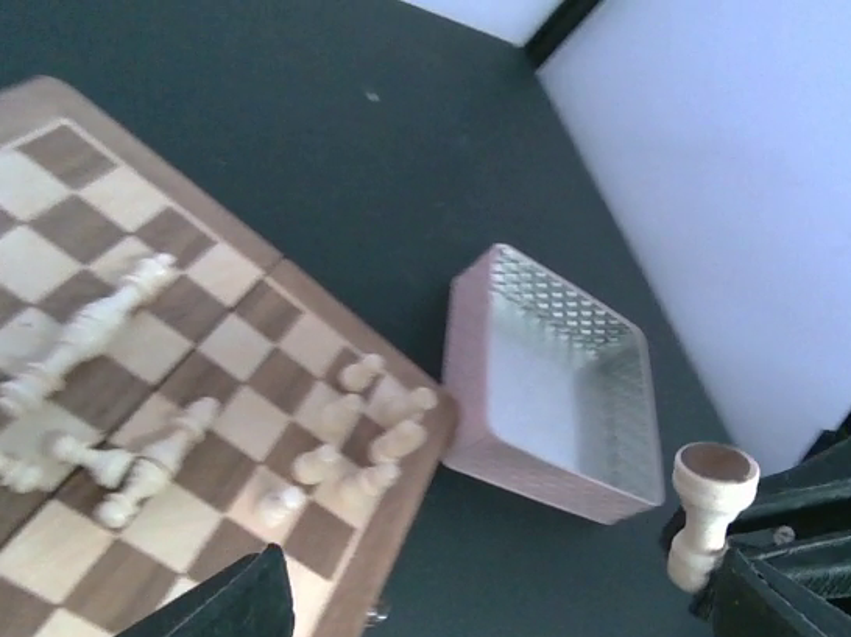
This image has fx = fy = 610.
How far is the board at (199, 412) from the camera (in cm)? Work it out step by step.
Physical size ≈ 21.7 cm
Edges: (31, 412), (454, 412)
Apparent size = 454 - 31 = 423 px
Distance = focal length · physical size / apparent size = 610 · 21.7 / 423 = 31.3 cm
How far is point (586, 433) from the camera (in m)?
0.514
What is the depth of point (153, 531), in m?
0.253
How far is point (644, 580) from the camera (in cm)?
48.3
